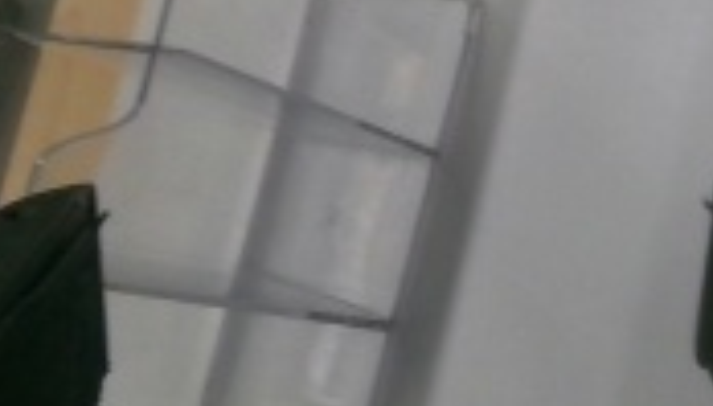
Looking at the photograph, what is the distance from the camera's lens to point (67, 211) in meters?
0.093

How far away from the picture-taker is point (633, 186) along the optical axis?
0.595 feet

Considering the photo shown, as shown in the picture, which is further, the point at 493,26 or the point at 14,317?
the point at 493,26

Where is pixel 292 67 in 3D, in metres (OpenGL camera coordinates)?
(-0.014, 0.030, -0.199)

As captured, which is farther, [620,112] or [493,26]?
[493,26]

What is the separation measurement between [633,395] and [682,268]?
1.03 inches

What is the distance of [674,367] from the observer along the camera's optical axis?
0.559 feet

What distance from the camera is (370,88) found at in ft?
0.741

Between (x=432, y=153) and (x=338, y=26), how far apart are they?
37 millimetres

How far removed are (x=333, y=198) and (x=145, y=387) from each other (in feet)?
0.283

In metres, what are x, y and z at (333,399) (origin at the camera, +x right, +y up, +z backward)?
(-0.006, -0.048, -0.219)

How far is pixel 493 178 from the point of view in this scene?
0.663 ft

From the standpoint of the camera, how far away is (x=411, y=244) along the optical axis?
0.213 meters

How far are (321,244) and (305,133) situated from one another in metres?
0.030

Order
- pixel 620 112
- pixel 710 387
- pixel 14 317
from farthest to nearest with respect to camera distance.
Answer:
pixel 620 112 > pixel 710 387 > pixel 14 317

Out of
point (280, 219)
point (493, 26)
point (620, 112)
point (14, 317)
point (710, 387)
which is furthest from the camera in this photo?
point (280, 219)

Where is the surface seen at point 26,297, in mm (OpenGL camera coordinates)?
(-29, -8, -77)

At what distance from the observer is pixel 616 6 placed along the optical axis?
190 mm

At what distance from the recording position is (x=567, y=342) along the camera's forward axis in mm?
184

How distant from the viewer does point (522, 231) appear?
0.641 ft

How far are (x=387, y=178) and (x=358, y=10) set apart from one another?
0.042m

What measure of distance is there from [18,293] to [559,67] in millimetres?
145

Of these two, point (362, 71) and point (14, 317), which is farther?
point (362, 71)
